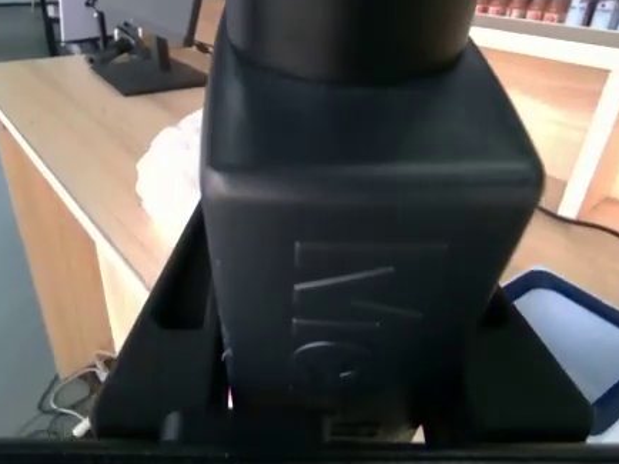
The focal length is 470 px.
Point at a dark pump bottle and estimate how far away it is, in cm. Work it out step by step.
Position in the image: (372, 172)
Opposite edges: (203, 184), (542, 184)
Apparent size = 542 - 203 = 339 px
True size ≈ 3.6 cm
Depth = focal length × true size / apparent size = 470 × 3.6 / 339 = 5.0 cm
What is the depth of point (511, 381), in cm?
7.1
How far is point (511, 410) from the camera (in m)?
0.067
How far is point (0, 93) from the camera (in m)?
0.810
